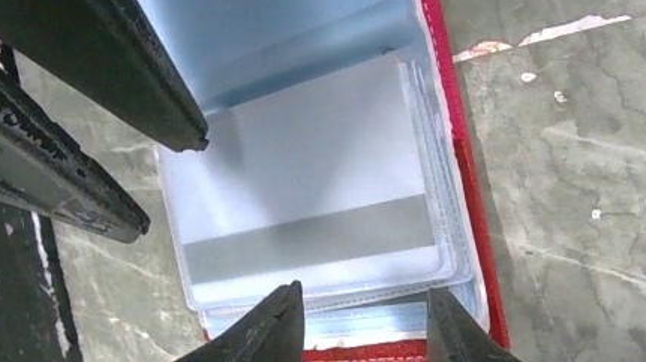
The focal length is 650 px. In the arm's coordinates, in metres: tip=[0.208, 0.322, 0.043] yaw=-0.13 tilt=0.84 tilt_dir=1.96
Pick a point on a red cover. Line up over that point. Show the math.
Red cover: pixel (394, 356)
Going straight down, the gripper lands at: (404, 280)
Offset right in the image ≈ -0.008 m
Offset up in the image ≈ -0.025 m
Image right, in the arm's axes = (cos(yaw), sin(yaw)) = (cos(-0.13), sin(-0.13)) = (0.992, -0.130)
Image up, in the arm's axes = (-sin(yaw), cos(yaw)) = (0.130, 0.992)
Move = offset right × image right + offset up × image up = -0.008 × (0.992, -0.130) + (-0.025) × (0.130, 0.992) = (-0.011, -0.024) m
Target = tip + move = (0.208, 0.322) + (-0.011, -0.024) = (0.197, 0.298) m
Length of the move = √((-0.011)² + (-0.024)²) = 0.026 m
Lined up already (within 0.02 m)? 0.026 ≥ 0.02, so no
